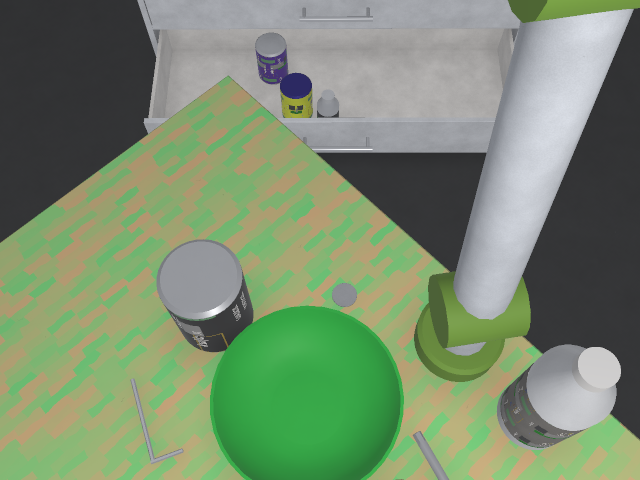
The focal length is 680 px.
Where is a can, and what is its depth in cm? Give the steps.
Position in the image: (205, 293)
Edge pixels: (172, 316), (242, 273)
Apparent span = sqrt((242 - 172)**2 + (316 - 273)**2) = 82 px
Actual span ~ 6.9 cm
Depth = focal length * actual span / apparent span = 680 * 6.9 / 82 = 57.2 cm
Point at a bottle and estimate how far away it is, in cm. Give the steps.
Position in the image: (559, 396)
Edge pixels: (541, 357), (578, 432)
Apparent span = sqrt((578 - 541)**2 + (432 - 357)**2) = 84 px
Actual span ~ 6.2 cm
Depth = focal length * actual span / apparent span = 680 * 6.2 / 84 = 50.2 cm
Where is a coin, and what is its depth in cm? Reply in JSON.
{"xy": [344, 295], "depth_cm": 68.8}
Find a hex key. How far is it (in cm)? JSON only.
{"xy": [145, 430], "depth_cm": 63.0}
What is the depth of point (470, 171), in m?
1.594
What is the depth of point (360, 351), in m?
0.644
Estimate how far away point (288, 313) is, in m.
0.640
